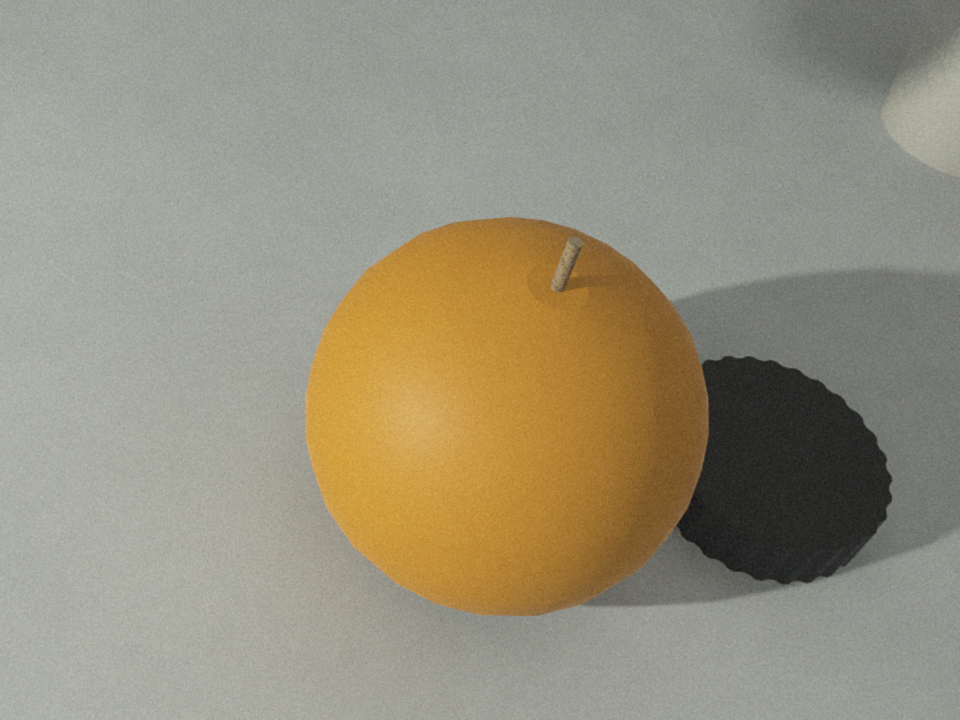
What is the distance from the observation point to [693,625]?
0.749 ft

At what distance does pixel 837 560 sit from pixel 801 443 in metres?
0.027

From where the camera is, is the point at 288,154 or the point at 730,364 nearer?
the point at 730,364

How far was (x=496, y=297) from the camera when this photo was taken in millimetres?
180

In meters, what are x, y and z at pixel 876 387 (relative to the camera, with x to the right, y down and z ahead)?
(0.102, 0.007, 0.289)

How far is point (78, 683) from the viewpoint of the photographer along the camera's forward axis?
0.629 feet

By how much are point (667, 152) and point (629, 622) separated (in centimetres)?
16.2

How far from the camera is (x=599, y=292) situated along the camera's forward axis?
0.186 meters

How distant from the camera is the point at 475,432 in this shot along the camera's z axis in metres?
0.173

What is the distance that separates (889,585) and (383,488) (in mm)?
129

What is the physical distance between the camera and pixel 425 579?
187 millimetres

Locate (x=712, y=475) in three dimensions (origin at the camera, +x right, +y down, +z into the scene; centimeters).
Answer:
(5.0, 2.5, 23.9)

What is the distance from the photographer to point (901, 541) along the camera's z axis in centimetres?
25.6

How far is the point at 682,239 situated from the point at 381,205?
84 millimetres

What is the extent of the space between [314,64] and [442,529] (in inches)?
7.44

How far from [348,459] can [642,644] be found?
0.078 meters

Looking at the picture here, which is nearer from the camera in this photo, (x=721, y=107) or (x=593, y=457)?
(x=593, y=457)

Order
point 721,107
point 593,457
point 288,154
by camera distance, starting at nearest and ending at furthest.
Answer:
point 593,457
point 288,154
point 721,107

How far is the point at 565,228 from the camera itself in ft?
0.666

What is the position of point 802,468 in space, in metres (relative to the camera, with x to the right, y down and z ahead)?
(0.071, 0.024, 0.246)

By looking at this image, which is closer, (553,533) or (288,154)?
(553,533)

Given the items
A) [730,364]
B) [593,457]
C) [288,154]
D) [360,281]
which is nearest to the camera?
[593,457]

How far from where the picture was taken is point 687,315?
29.0 centimetres
